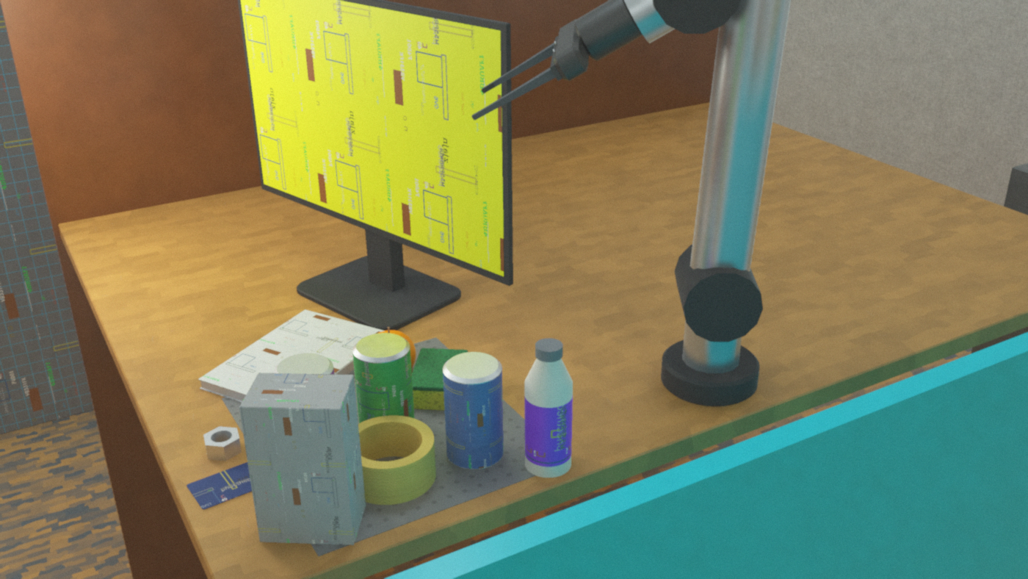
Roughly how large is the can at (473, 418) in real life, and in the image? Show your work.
Real size ~ 13.4 cm
Edge pixels: (472, 352), (474, 469)
Apparent size = sqrt((474 - 472)**2 + (469 - 352)**2) = 117 px
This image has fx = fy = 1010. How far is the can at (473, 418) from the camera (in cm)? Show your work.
Distance from the camera = focal length * real size / apparent size = 1010 * 13.4 / 117 = 115.7 cm
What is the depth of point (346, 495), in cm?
101.2
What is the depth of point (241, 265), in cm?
165.7
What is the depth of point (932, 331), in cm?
143.9
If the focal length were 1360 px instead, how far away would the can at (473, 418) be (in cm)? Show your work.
Distance from the camera = focal length * real size / apparent size = 1360 * 13.4 / 117 = 155.8 cm
